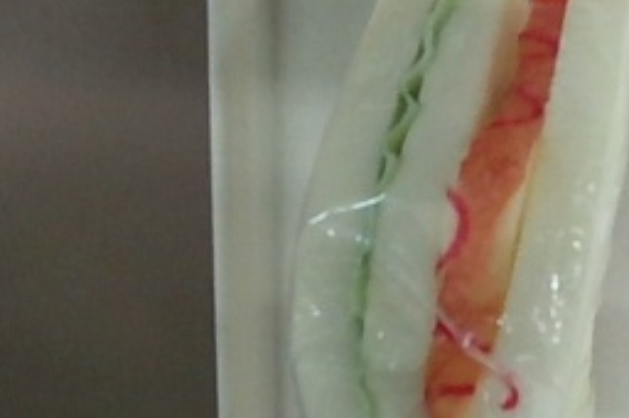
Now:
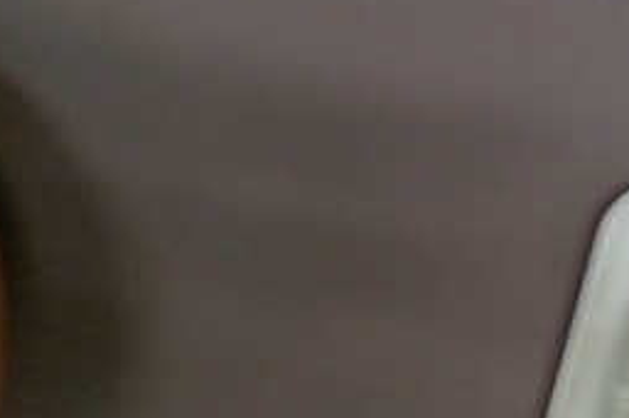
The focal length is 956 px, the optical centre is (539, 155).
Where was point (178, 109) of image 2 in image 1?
out of view
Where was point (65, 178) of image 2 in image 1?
out of view
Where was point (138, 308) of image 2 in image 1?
out of view
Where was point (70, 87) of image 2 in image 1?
out of view
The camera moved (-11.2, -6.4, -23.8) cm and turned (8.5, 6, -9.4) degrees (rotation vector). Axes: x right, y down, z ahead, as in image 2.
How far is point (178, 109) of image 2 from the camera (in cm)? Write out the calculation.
In image 1: out of view, so can't triangulate
Depth ~ 44.7 cm
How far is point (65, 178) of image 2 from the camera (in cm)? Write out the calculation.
In image 1: out of view, so can't triangulate
Depth ~ 45.3 cm
